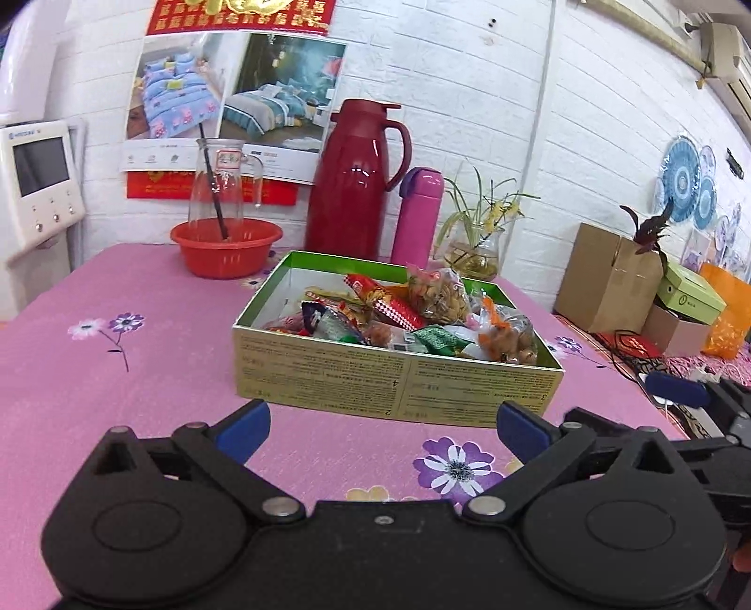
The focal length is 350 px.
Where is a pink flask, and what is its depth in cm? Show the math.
Location: (416, 216)
Endpoints: (399, 214), (437, 219)
Span in the image = √((437 − 399)² + (219 − 214)²) = 38 px
Real span ≈ 6.2 cm
Depth = focal length × real span / span in the image = 350 × 6.2 / 38 = 57.1 cm
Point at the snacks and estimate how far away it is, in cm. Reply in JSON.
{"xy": [413, 309], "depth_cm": 33.6}
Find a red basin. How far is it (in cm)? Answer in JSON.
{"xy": [225, 248], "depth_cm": 43.5}
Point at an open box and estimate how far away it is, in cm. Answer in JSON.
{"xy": [328, 375], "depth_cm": 26.5}
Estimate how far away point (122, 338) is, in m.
0.303
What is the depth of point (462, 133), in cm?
62.6
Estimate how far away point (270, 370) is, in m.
0.263
